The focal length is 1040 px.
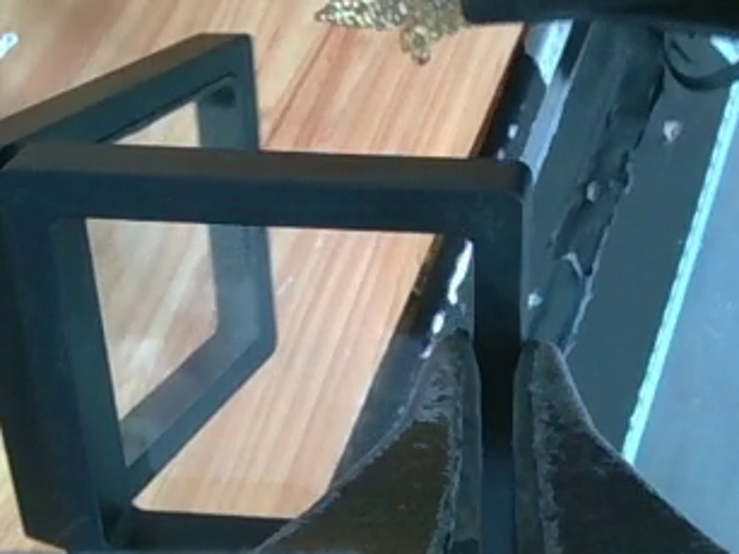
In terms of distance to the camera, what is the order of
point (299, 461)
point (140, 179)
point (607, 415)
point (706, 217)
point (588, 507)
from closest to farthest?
point (588, 507) → point (140, 179) → point (299, 461) → point (607, 415) → point (706, 217)

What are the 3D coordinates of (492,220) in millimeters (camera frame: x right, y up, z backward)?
(16, 7, -128)

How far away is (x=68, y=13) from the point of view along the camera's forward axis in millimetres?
241

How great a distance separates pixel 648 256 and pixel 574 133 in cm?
6.5

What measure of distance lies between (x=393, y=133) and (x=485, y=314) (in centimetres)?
18.2

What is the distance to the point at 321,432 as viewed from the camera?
0.985ft

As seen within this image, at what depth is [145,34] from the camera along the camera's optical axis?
0.254 metres

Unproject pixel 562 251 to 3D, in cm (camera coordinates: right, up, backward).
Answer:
(7.0, 0.9, -36.8)

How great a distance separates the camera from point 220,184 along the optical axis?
0.134 m

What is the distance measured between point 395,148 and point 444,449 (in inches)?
8.59

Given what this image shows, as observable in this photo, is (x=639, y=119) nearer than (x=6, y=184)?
No

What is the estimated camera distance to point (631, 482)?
9.1 cm

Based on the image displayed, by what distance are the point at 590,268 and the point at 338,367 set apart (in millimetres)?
120

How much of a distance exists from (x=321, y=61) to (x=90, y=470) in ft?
0.521

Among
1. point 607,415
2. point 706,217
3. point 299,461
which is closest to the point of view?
point 299,461

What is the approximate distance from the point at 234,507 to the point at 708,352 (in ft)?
0.806

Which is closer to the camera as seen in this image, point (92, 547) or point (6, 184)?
point (6, 184)

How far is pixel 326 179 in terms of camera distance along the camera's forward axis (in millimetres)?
131

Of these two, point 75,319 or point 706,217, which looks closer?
point 75,319

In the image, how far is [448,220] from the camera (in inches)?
5.09

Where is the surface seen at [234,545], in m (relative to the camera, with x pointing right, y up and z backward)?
(-0.020, -0.041, -0.165)

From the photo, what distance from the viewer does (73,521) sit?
16.3 centimetres

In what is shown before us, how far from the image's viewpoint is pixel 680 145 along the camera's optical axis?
0.410 meters
